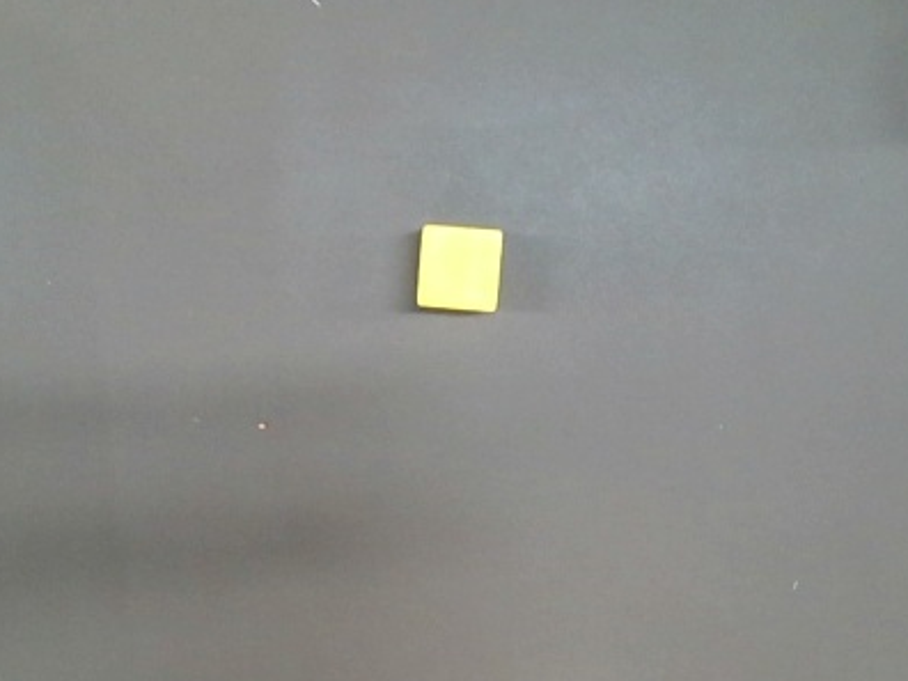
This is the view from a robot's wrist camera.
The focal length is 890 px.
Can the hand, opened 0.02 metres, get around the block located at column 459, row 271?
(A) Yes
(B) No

(B)

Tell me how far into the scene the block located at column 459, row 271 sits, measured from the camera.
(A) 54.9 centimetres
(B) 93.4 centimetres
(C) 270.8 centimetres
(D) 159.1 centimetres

(A)

